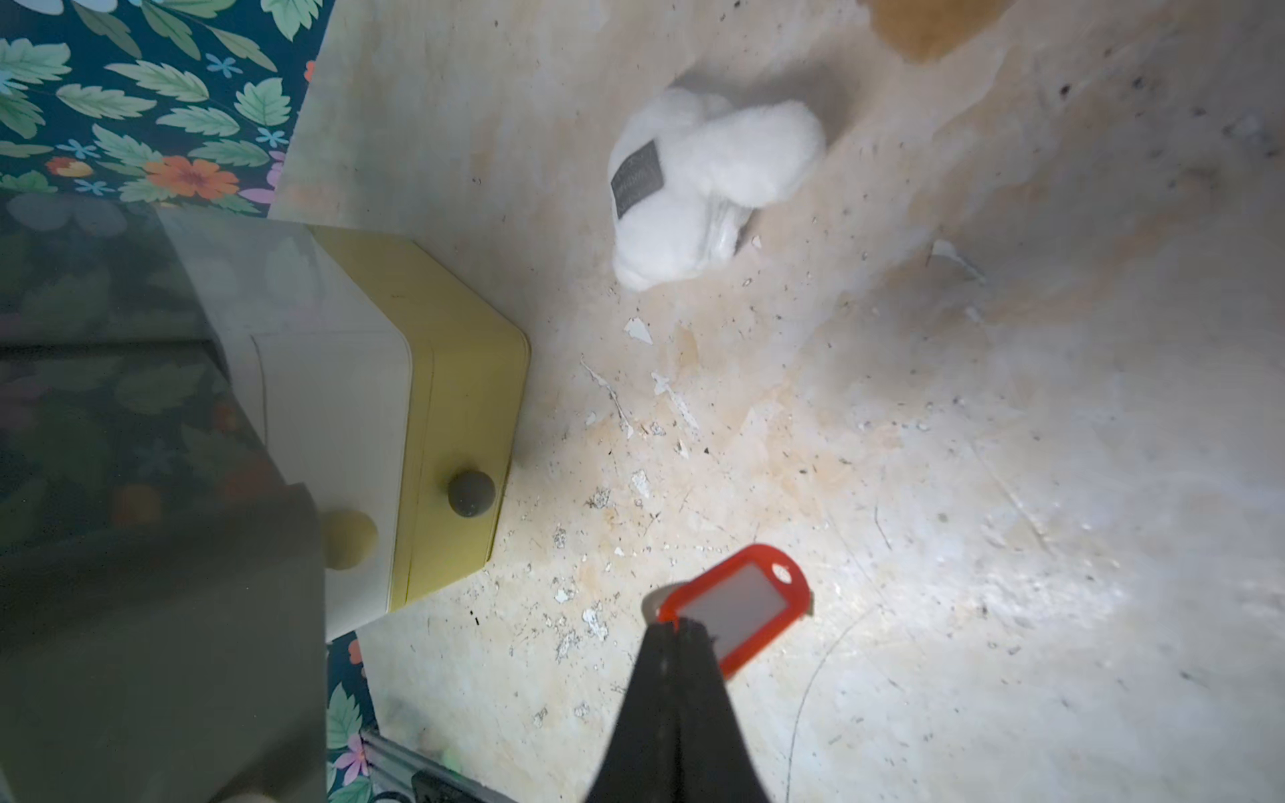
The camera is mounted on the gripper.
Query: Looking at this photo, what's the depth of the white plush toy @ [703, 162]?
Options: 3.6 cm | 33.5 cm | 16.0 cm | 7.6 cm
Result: 16.0 cm
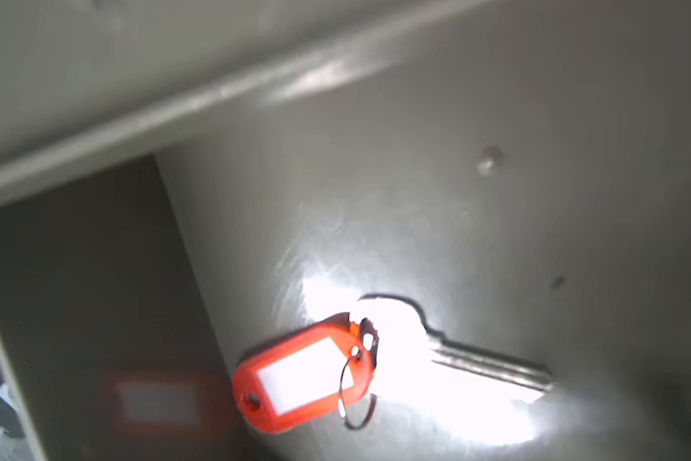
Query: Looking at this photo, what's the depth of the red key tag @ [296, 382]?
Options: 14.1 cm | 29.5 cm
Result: 14.1 cm
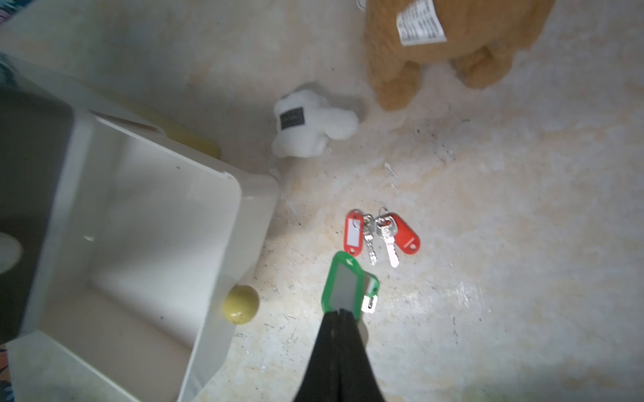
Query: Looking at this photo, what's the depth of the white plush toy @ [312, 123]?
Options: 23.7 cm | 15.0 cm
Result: 23.7 cm
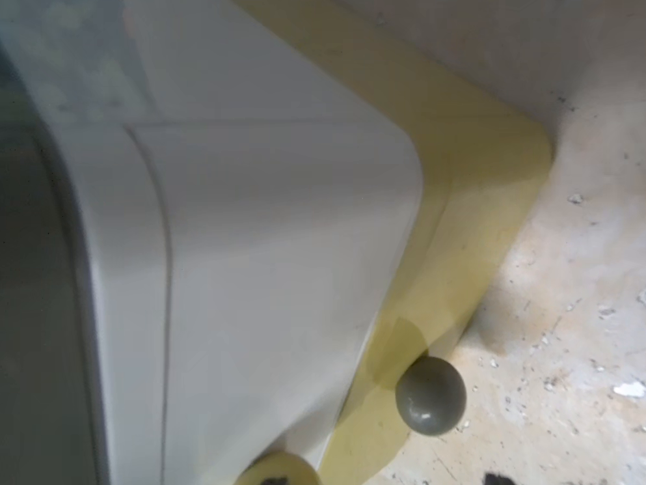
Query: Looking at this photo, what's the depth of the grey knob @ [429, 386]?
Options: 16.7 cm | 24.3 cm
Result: 16.7 cm
